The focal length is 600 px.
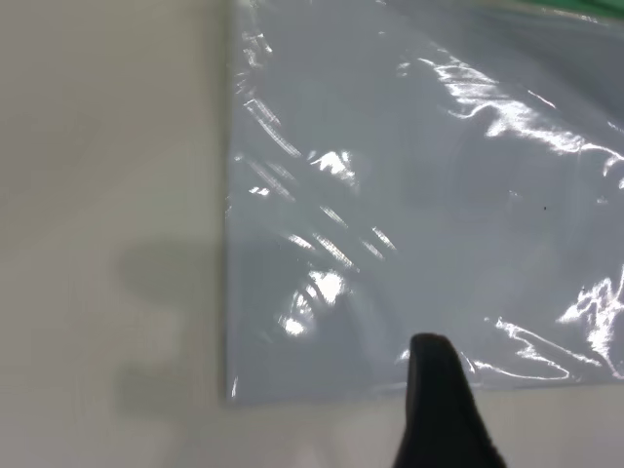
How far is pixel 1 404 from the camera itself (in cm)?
26.8

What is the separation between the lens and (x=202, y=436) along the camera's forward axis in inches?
11.07

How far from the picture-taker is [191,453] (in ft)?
0.917

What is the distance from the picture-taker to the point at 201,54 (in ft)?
0.965

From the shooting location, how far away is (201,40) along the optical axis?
0.295 m
